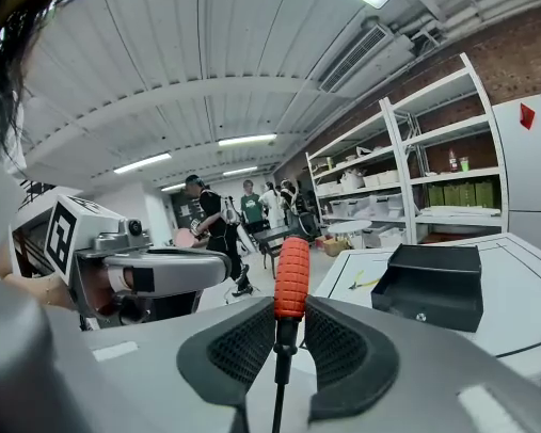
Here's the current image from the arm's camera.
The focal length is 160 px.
### Tell me whether the spot at (x=314, y=146) is closer to the camera than the spot at (x=367, y=141).
no

### What's the camera's distance to the spot at (x=339, y=218), in meters?
around 2.57 m

### which one closer to camera, the spot at (x=188, y=150) or the spot at (x=375, y=222)?
the spot at (x=375, y=222)

### how far is the spot at (x=367, y=141) from the spot at (x=142, y=180) in real life
Use meters.
around 5.91 m

### depth from camera for the spot at (x=142, y=180)
Use meters.
around 4.29 m

### How far away does the spot at (x=170, y=238) sit from the point where this was shot, in meters?
around 5.26 m

### dist the spot at (x=375, y=222) to the spot at (x=188, y=150), in meters?
around 4.20 m

